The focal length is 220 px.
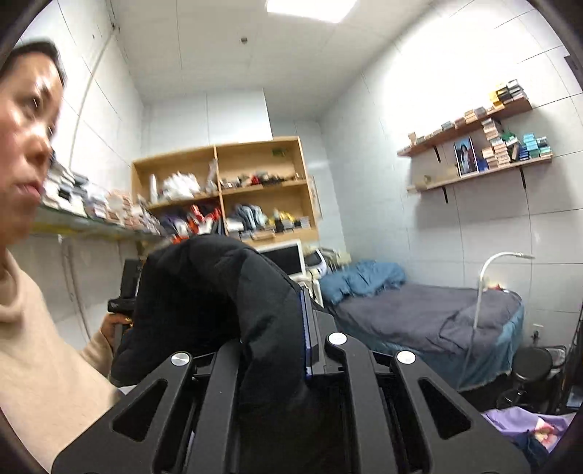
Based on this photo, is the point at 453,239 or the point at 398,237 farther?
the point at 398,237

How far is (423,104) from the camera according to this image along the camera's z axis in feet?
4.25

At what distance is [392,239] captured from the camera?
2.02 meters

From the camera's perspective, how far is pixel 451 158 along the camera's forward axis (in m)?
1.22

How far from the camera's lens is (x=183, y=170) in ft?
5.42

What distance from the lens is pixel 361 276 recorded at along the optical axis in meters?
1.95

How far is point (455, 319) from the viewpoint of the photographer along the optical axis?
84.3cm

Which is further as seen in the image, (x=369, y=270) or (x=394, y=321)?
(x=369, y=270)

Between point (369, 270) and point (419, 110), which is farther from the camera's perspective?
point (369, 270)

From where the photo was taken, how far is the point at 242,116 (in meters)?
1.96

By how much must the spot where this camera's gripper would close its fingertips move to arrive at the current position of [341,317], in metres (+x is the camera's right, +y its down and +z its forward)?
(0.407, 0.622, 1.594)

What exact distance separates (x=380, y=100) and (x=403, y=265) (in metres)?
1.62

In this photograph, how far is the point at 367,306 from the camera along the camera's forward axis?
158.5 cm

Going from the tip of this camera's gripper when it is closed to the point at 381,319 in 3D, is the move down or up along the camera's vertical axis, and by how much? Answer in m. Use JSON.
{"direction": "down", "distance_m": 0.503}

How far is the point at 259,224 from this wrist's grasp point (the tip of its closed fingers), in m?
1.58

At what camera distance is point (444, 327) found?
2.794 ft

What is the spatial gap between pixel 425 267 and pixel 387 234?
1.823 ft

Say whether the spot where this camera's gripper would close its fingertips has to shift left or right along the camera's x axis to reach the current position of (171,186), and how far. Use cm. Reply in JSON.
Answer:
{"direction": "left", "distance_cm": 93.1}

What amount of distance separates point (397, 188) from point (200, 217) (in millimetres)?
1705

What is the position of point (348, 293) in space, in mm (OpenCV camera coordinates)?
(501, 499, 1891)

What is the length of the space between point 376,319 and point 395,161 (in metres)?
1.38

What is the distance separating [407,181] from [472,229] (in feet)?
2.41

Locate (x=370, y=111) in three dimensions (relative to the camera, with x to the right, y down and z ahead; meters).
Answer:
(0.806, -1.286, 1.907)

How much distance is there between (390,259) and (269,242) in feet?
4.10

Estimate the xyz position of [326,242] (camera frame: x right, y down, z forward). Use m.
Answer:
(0.455, 0.072, 2.886)
